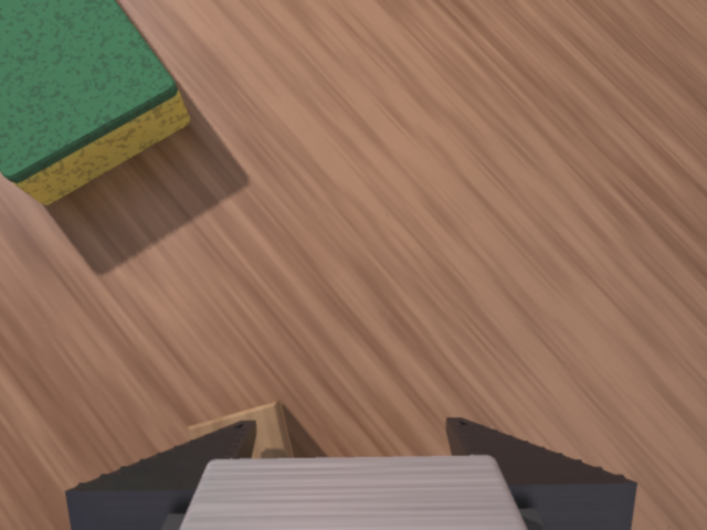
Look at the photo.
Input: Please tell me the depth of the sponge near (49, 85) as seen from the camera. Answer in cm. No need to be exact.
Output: around 20 cm
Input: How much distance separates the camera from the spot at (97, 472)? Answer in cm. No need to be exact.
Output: around 20 cm
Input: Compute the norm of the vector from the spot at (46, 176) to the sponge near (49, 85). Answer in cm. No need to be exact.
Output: around 4 cm
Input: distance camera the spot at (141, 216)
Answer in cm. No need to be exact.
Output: around 22 cm
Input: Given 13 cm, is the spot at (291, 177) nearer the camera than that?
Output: no
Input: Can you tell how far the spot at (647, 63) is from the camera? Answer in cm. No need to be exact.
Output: around 27 cm
